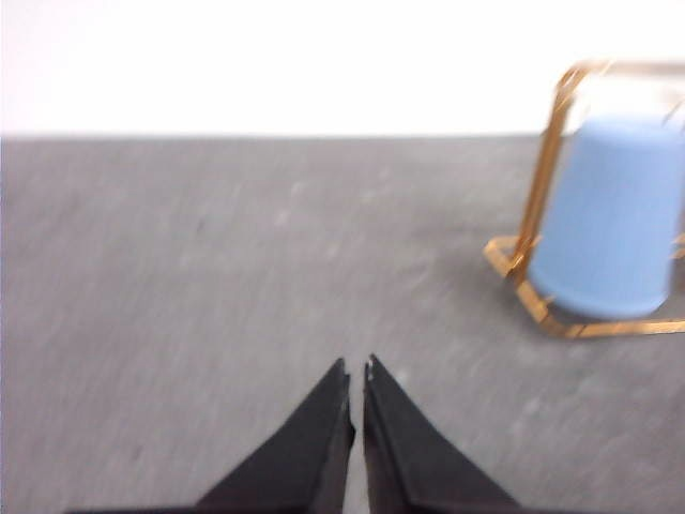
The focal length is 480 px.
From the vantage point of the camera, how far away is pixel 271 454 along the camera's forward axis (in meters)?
0.081

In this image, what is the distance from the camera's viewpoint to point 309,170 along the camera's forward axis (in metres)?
0.593

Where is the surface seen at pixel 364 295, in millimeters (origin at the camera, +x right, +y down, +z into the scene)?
(6, 30, 379)

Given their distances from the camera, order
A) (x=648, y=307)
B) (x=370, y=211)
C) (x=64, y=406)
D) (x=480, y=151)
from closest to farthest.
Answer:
(x=64, y=406) < (x=648, y=307) < (x=370, y=211) < (x=480, y=151)

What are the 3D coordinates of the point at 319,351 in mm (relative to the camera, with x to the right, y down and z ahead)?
(-25, 63, 322)

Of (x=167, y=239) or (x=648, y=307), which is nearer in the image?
(x=648, y=307)

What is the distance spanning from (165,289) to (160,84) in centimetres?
39.7

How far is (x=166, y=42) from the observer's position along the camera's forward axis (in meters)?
0.630

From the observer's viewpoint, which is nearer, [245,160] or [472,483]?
[472,483]

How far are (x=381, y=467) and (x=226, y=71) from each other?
66.3cm

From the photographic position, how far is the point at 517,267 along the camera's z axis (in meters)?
0.400

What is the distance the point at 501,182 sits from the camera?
1.918 ft

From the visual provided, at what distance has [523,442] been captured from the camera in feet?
0.880

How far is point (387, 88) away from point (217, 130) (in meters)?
0.251

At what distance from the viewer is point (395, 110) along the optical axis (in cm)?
71.9

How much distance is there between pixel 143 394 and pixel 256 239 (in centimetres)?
18.9

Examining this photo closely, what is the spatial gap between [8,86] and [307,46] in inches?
15.38

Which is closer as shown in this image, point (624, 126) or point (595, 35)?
point (624, 126)

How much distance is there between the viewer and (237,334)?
1.096 feet

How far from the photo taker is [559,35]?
699mm

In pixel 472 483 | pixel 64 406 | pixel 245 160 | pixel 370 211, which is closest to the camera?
pixel 472 483

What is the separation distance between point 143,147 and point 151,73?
10.0 cm

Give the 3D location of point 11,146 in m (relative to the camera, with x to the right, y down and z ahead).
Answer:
(-0.441, -0.141, 0.622)
